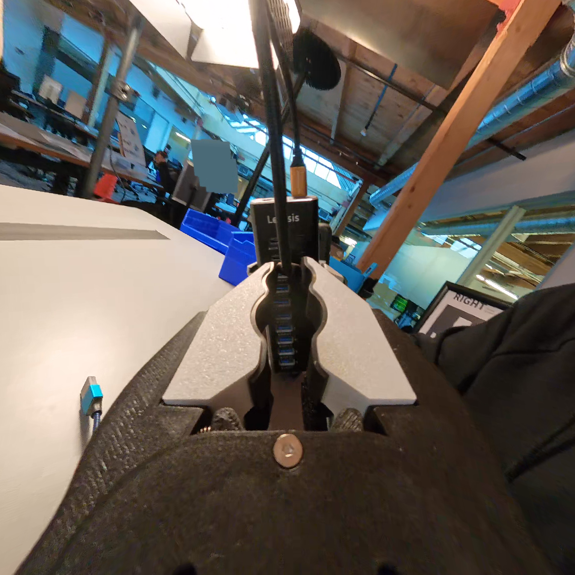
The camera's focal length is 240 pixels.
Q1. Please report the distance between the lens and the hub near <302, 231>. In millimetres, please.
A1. 178 millimetres

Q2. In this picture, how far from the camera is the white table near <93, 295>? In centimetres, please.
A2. 27.1 centimetres

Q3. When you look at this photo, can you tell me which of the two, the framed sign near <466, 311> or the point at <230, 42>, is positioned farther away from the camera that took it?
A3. the framed sign near <466, 311>

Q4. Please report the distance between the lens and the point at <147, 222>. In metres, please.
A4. 0.634 metres

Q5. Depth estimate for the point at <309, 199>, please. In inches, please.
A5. 6.7 inches

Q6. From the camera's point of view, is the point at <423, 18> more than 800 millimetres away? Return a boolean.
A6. true

